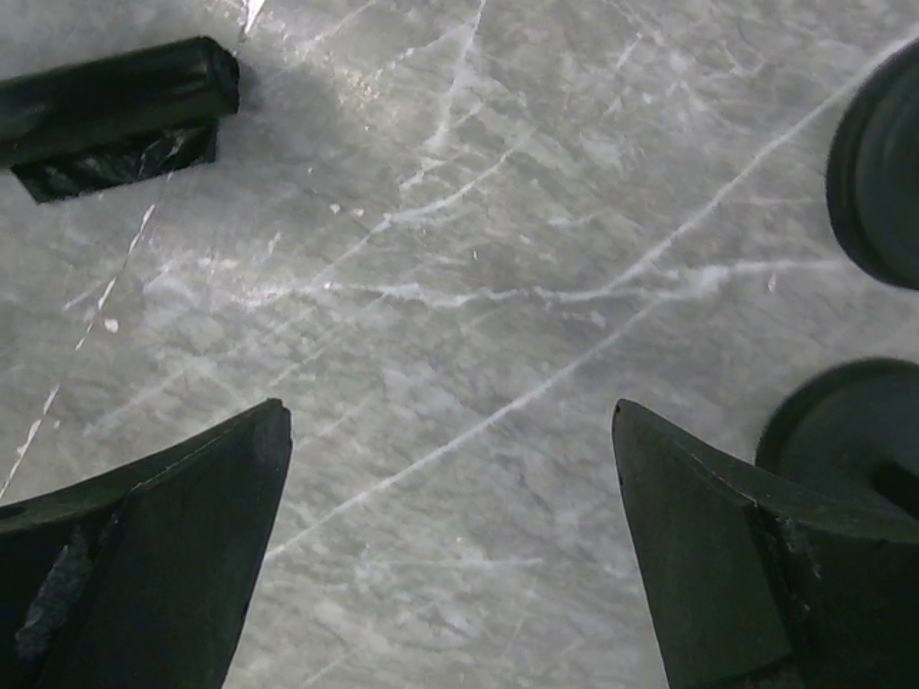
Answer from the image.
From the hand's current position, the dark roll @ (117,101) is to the left.
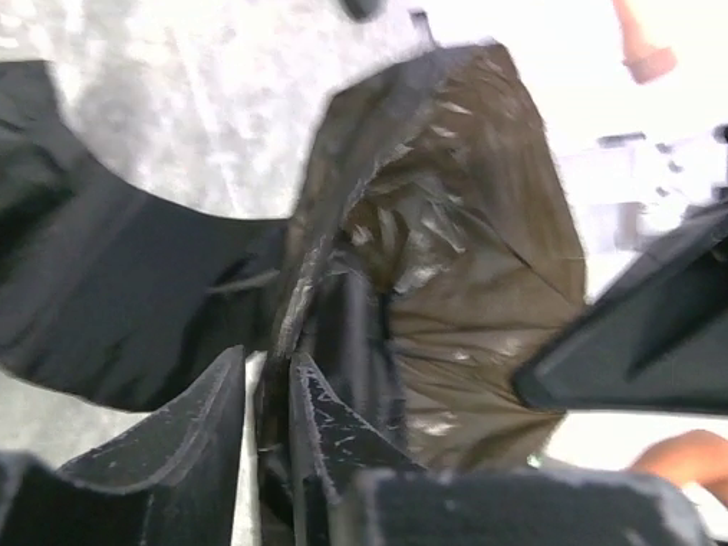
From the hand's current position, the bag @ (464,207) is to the right.
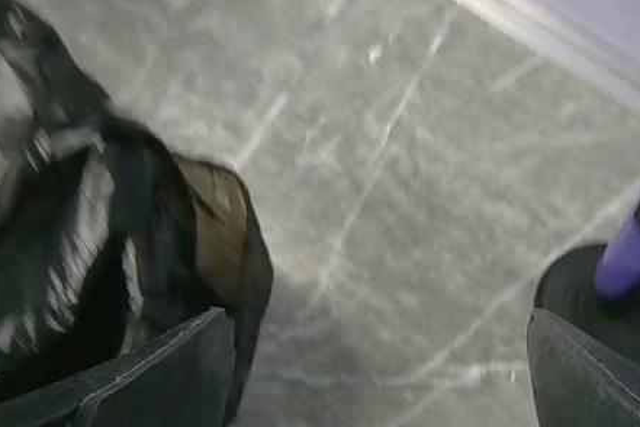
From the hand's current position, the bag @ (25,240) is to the left.
